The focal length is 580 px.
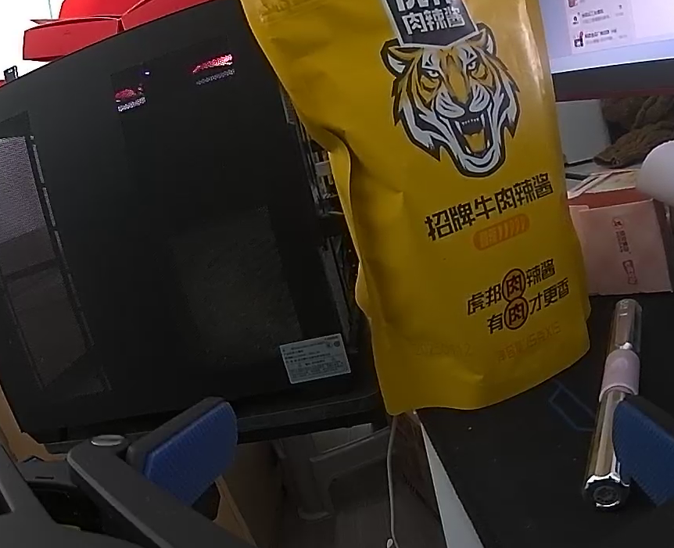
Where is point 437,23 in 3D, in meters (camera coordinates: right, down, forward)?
(0.039, -0.103, 0.222)

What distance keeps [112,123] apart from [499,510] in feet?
1.57

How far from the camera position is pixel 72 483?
81mm

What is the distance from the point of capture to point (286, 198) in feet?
1.71

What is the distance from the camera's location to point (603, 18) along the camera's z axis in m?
0.32

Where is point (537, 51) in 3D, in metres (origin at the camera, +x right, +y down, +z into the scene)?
(0.093, -0.106, 0.252)

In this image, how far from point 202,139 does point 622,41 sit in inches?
14.12

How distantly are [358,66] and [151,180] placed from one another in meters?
0.36

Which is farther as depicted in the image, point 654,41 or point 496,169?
point 654,41

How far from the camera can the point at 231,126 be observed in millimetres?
505

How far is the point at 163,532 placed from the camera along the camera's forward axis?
67mm

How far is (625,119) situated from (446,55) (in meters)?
0.62

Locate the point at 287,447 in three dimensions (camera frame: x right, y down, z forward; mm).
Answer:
(-120, 396, 1302)

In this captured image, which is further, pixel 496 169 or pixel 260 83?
pixel 260 83

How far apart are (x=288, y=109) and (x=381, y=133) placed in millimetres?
309

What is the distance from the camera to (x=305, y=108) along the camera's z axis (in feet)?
0.73

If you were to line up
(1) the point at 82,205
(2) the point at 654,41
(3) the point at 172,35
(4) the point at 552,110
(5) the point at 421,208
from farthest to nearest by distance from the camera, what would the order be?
1. (1) the point at 82,205
2. (3) the point at 172,35
3. (2) the point at 654,41
4. (4) the point at 552,110
5. (5) the point at 421,208

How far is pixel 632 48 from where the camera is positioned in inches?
11.89

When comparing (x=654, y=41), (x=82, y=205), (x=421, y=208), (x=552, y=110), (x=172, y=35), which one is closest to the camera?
(x=421, y=208)

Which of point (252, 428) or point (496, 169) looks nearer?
point (496, 169)

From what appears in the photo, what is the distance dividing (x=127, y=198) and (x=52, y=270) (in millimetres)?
122

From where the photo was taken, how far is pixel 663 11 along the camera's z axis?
270 mm

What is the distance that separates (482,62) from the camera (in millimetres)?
230
